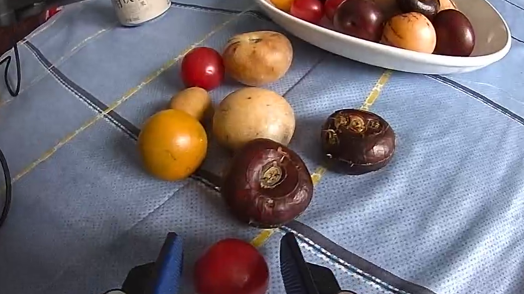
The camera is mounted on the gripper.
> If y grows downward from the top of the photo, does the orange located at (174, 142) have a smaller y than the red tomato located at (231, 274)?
yes
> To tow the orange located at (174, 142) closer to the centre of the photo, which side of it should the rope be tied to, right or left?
right
